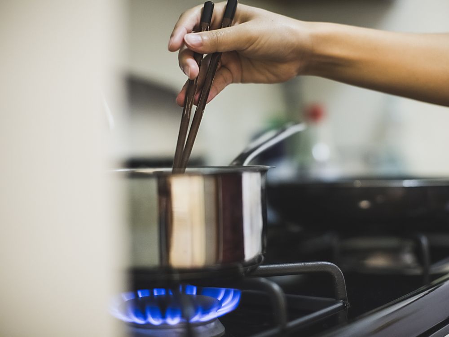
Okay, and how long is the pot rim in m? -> 0.149m
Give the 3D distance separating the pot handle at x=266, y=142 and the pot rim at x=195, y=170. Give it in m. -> 0.200m
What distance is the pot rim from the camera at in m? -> 0.683m
